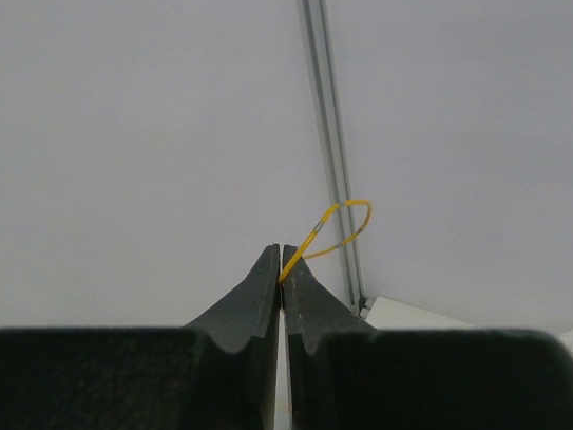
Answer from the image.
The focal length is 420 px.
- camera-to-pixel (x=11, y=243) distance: 31.9 cm.
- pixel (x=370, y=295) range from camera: 91.7 cm.
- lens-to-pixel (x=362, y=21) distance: 55.3 cm.
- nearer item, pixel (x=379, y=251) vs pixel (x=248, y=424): Pixel (x=248, y=424).
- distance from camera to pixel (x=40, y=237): 33.6 cm.
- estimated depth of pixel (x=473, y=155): 58.6 cm.
